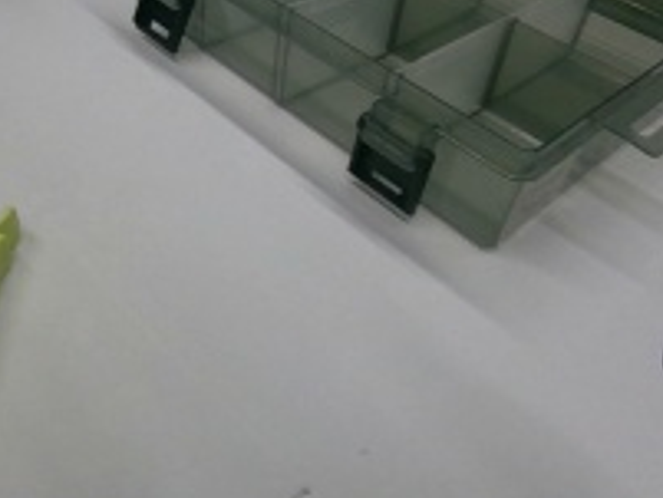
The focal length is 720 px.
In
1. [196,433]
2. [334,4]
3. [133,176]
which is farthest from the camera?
[334,4]

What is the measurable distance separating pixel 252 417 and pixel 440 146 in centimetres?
9.5

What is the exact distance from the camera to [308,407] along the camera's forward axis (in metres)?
0.184

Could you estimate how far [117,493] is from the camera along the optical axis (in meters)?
0.162

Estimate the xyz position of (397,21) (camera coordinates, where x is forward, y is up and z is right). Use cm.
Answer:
(29.0, 9.3, 2.6)

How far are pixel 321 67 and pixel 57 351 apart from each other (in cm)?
12.5

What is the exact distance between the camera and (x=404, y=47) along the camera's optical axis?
11.69 inches

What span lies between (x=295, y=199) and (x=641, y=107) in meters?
0.110

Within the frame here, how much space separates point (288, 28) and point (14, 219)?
0.361 feet

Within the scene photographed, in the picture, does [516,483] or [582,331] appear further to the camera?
[582,331]

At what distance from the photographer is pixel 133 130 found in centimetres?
24.8

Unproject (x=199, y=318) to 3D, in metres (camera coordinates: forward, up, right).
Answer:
(0.197, -0.019, -0.037)

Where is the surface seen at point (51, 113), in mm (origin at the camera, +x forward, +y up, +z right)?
(249, 49, -102)

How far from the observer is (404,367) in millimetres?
196

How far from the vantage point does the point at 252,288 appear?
0.680ft

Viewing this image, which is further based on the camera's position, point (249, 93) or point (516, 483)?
point (249, 93)

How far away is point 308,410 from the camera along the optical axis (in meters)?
0.183

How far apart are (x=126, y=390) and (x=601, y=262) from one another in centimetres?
15.0

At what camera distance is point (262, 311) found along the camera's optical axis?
20.2 cm

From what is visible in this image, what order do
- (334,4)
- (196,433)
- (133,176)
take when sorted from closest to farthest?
(196,433) → (133,176) → (334,4)

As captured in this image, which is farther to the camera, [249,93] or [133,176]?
[249,93]

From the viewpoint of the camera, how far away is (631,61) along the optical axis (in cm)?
30.3

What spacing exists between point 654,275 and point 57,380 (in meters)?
0.180
